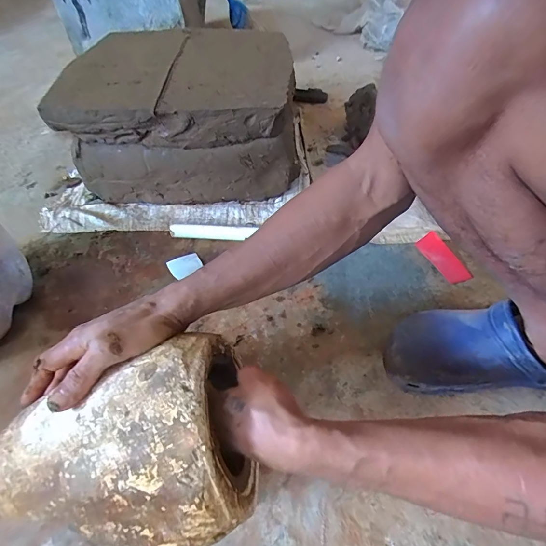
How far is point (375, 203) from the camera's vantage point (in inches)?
14.23

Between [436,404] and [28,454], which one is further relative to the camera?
[436,404]

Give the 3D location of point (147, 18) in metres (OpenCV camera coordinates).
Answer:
(-0.358, -0.725, 1.017)

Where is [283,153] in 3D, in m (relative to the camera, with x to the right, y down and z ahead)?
(0.019, -0.214, 0.641)

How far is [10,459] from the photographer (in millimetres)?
313

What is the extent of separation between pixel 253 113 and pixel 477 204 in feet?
1.418

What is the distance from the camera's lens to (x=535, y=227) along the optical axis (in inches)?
9.00

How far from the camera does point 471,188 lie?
8.74 inches

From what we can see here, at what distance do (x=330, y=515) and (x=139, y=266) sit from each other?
0.463m

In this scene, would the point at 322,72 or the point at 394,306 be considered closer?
the point at 394,306

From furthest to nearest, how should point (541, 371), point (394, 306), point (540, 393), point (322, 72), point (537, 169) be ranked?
point (322, 72) → point (394, 306) → point (540, 393) → point (541, 371) → point (537, 169)

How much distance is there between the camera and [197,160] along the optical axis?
2.031ft

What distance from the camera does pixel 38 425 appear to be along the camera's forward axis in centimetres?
31.2

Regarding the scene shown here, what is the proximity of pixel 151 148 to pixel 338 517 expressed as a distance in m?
0.601

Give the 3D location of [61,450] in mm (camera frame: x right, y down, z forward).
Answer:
(-171, 143, 288)

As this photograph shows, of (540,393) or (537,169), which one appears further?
(540,393)

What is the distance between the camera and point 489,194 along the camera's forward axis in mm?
218

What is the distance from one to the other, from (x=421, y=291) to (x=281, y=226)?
0.317 m

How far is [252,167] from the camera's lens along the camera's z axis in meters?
0.647

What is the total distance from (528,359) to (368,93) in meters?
0.659

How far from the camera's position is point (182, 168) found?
634 millimetres

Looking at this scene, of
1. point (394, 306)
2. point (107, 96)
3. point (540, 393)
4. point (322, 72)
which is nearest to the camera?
point (540, 393)

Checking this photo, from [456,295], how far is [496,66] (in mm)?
450
